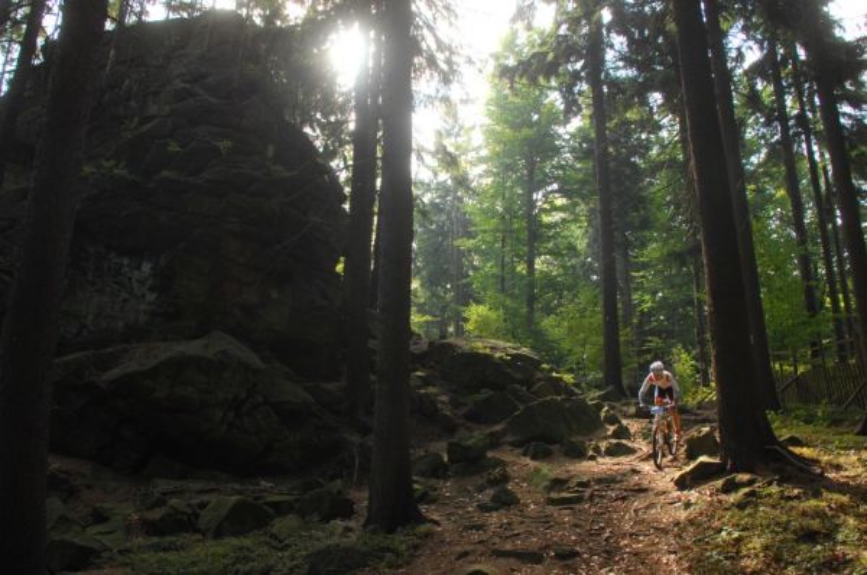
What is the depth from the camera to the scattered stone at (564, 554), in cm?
664.8
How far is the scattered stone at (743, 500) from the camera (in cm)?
700.2
